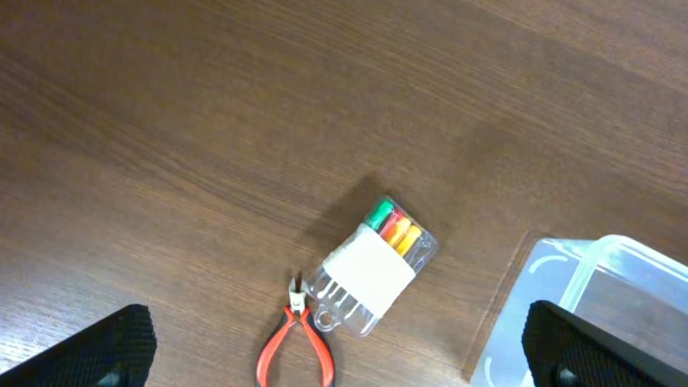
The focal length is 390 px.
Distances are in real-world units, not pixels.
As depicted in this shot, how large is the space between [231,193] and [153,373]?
178 mm

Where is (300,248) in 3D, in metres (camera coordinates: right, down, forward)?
(-0.041, 0.052, 0.367)

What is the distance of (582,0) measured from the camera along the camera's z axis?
393 millimetres

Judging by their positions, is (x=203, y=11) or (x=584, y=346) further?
(x=203, y=11)

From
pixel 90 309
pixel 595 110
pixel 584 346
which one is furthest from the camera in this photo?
pixel 595 110

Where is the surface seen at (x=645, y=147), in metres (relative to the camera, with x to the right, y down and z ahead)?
(0.305, -0.046, 0.392)

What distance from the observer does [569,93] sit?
0.389 meters

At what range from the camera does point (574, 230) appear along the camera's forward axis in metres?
0.384

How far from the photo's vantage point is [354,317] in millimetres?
338

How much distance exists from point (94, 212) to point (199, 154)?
109mm

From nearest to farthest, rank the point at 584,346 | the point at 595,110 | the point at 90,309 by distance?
the point at 584,346 → the point at 90,309 → the point at 595,110

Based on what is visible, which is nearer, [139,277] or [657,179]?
[139,277]

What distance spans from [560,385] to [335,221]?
0.292m

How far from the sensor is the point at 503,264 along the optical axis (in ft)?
1.242

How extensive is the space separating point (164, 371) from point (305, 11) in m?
0.362

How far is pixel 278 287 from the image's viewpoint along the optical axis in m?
0.365

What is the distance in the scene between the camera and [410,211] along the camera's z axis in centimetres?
37.4

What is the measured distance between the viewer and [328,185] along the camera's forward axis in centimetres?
37.0

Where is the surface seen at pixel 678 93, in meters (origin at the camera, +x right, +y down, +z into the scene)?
(0.344, -0.103, 0.396)

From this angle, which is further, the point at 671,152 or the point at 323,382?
the point at 671,152

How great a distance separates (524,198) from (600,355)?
34.0 centimetres

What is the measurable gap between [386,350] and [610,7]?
411 millimetres

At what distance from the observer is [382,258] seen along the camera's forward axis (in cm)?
33.9
